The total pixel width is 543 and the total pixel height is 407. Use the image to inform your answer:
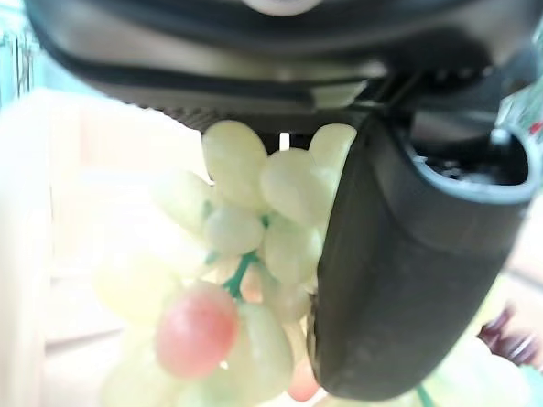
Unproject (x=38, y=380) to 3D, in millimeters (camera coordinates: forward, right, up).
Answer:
(123, -104, -80)

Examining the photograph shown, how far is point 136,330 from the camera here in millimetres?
82

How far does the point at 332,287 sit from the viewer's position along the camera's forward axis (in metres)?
0.068

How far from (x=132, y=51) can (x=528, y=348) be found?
303 millimetres

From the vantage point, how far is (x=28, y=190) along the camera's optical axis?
4.78 inches

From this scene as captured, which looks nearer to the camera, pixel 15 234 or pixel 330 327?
pixel 330 327

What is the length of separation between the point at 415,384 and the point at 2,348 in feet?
0.386

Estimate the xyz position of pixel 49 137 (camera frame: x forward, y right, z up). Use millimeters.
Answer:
(183, -138, 41)

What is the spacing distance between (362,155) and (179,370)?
0.235 feet

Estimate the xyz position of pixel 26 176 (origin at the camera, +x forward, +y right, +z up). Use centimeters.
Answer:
(11.6, -9.8, 1.0)

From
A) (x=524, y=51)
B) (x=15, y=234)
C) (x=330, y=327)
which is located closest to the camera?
(x=524, y=51)

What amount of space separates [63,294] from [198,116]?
17.3cm

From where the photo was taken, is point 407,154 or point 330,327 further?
point 330,327

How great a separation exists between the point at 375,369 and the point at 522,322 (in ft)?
0.818

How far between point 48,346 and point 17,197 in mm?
83

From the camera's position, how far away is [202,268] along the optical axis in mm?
83

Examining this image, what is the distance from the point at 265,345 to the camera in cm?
7.5

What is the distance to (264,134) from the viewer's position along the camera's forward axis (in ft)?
0.277

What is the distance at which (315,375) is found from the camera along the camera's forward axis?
7.8 centimetres

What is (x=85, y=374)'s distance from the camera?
132mm

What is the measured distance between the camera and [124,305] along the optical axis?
7.9 centimetres

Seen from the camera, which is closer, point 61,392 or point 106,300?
point 106,300

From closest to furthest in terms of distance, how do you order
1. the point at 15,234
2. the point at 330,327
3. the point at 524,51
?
1. the point at 524,51
2. the point at 330,327
3. the point at 15,234
